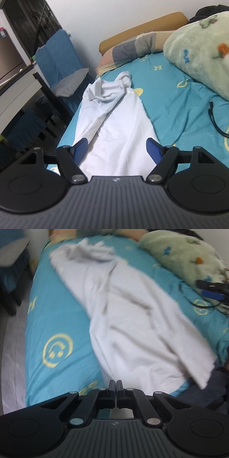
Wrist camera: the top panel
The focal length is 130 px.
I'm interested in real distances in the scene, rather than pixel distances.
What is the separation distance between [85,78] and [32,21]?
124.2 centimetres

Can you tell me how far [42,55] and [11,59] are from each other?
0.684 m

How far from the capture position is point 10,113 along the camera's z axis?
0.608 metres

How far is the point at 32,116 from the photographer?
1.112m

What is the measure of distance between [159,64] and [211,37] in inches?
13.82

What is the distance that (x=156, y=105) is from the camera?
382mm

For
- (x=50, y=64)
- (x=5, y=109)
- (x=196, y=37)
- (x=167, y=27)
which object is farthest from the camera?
(x=50, y=64)

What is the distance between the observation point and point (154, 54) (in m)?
0.705

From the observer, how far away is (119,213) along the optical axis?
0.126ft

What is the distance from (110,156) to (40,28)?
1.845m

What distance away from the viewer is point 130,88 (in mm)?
510

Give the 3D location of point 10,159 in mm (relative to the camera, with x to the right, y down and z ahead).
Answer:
(-1414, 623, 1286)

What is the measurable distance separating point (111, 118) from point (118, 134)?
0.084 m

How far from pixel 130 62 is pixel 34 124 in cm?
104.0

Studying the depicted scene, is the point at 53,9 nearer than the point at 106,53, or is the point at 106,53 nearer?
the point at 106,53

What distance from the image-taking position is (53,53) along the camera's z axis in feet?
3.944

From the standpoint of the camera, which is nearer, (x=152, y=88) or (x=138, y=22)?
(x=152, y=88)

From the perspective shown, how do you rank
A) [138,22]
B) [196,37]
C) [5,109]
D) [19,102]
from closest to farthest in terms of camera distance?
[196,37]
[5,109]
[19,102]
[138,22]

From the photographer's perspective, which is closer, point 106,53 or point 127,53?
point 127,53

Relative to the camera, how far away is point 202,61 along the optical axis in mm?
291

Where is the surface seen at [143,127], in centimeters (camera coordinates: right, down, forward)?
(7.0, 3.2, 31.4)

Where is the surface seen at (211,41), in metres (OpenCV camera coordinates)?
(0.266, -0.199, 0.244)

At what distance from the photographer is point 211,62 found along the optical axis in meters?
0.264
